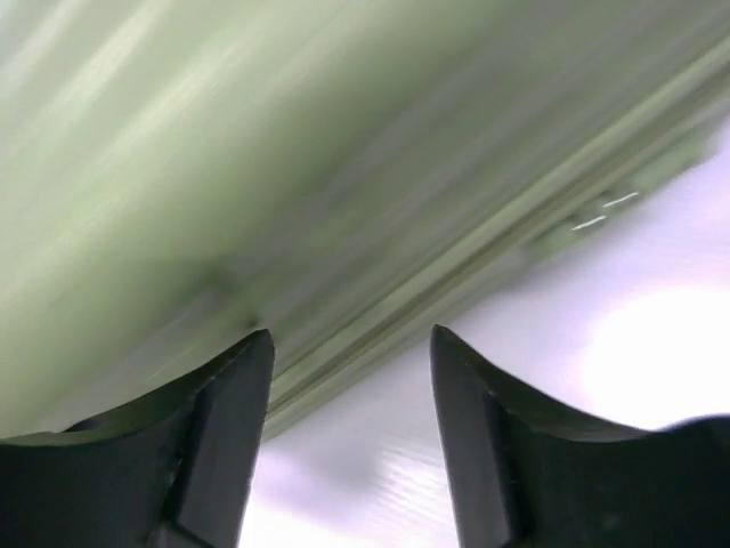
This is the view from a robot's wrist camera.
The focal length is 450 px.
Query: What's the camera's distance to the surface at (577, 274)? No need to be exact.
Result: 285 mm
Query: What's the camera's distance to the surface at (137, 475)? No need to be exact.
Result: 64 mm
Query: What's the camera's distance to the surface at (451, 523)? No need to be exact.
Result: 282 mm
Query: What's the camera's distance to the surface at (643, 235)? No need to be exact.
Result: 276 mm
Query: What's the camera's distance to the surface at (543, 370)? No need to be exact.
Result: 282 mm
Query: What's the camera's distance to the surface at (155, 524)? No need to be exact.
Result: 71 mm
